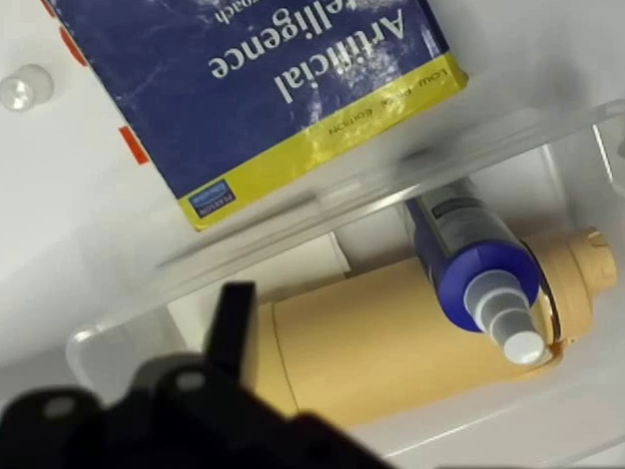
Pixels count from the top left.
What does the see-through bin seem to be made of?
It seems to be made of clear plastic.

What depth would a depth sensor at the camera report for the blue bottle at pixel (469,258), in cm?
34.3cm.

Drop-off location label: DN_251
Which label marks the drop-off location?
The drop-off location is labelled DN_251.

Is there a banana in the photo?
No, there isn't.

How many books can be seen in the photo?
There is one book.

